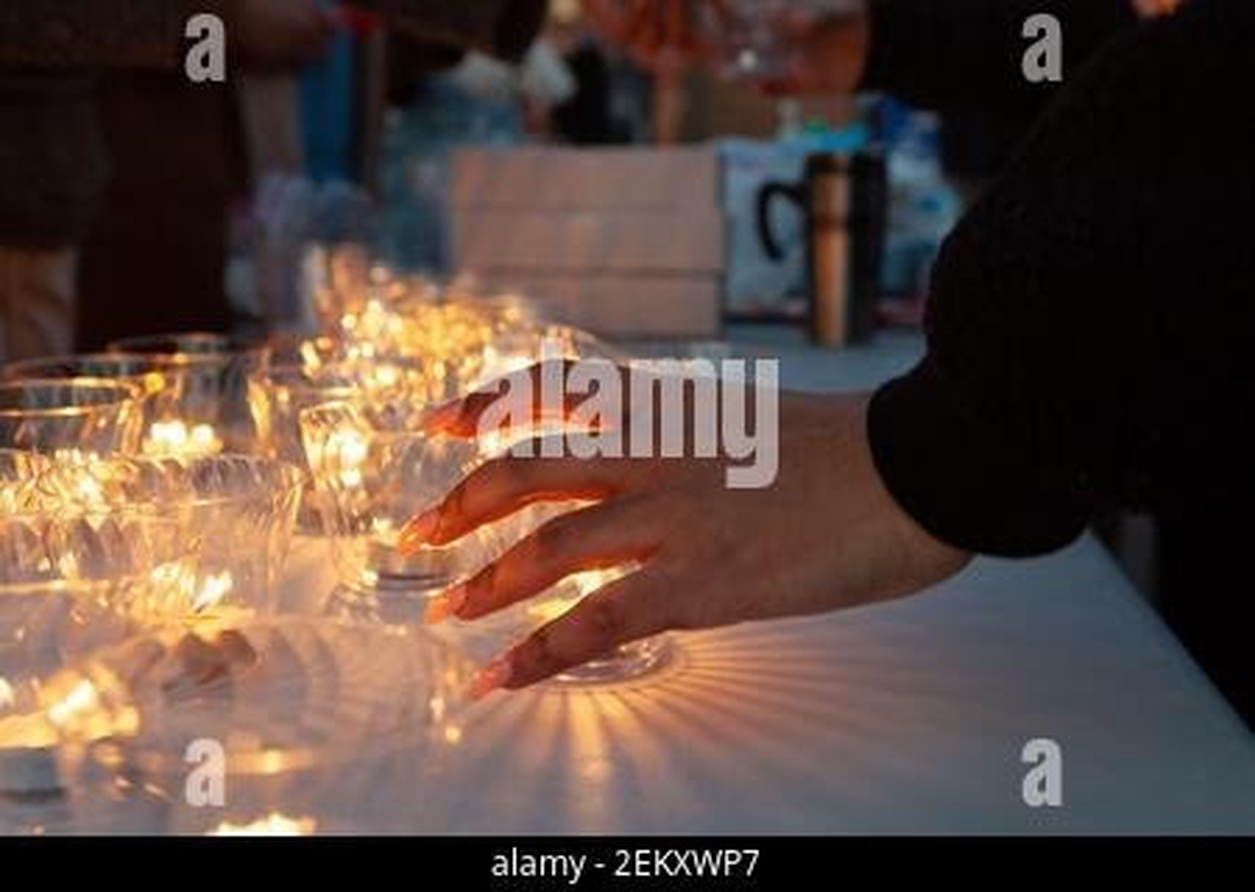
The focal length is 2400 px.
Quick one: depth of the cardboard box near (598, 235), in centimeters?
289
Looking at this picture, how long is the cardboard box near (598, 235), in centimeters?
34
